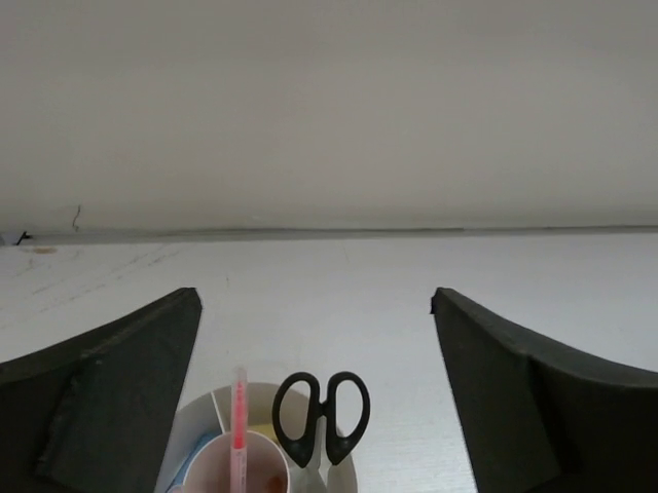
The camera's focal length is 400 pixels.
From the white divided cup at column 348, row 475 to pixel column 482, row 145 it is 38cm.
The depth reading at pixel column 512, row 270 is 50cm.
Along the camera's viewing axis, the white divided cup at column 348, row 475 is 26cm out.
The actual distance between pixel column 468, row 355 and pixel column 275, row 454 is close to 18cm.
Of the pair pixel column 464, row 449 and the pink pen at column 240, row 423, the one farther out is pixel column 464, row 449.
